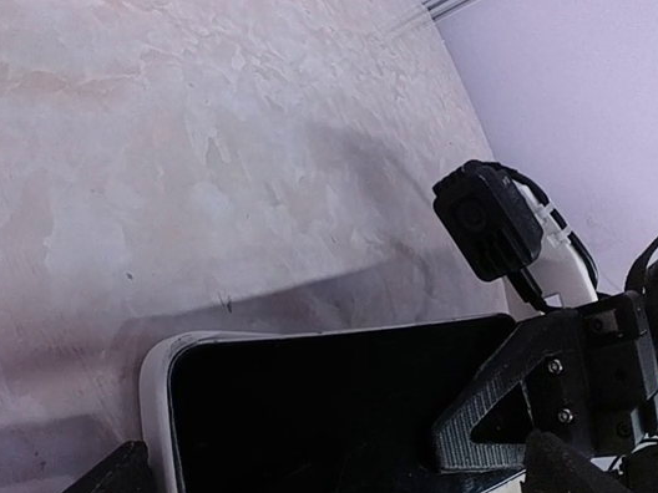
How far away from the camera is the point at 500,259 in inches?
7.50

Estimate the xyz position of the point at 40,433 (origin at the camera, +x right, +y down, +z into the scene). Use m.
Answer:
(-0.068, 0.044, 0.082)

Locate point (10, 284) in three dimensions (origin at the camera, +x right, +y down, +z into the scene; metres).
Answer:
(-0.078, 0.009, 0.088)

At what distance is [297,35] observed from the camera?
0.808 ft

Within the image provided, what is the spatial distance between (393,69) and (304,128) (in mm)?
194

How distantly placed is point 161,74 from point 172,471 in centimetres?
13.5

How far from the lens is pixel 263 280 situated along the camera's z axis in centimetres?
16.0

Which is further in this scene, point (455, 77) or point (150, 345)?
point (455, 77)

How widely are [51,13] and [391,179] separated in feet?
0.711

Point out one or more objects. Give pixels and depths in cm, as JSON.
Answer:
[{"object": "glossy black phone", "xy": [319, 436], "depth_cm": 11.7}]

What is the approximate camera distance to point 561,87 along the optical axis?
0.606 m

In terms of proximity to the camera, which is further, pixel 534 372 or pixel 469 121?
pixel 469 121

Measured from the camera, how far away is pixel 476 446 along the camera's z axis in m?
0.136

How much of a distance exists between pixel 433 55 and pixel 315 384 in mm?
522

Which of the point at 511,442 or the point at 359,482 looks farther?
the point at 511,442

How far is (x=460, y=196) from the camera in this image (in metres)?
0.195

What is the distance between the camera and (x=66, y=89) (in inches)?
4.52

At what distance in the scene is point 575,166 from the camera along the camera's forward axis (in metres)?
0.606
